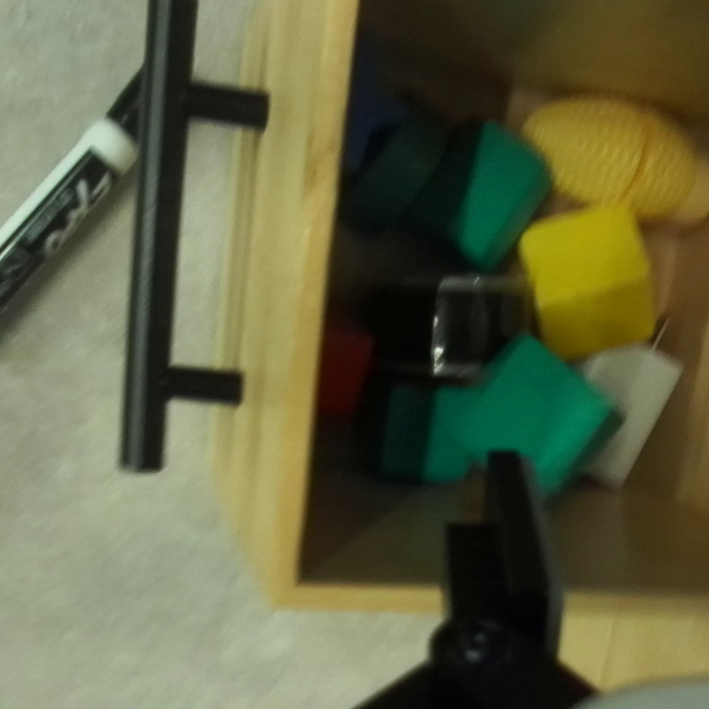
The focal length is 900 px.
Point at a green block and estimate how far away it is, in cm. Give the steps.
Pixel: (541, 414)
Edges: (482, 380), (584, 464)
Size in pixels = √((584 − 482)² + (464 − 380)²) = 132 px
True size ≈ 4.6 cm
Depth = focal length × true size / size in pixels = 900 × 4.6 / 132 = 31.4 cm
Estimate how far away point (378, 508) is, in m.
0.272
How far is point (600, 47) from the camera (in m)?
0.255
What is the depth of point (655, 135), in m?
0.316
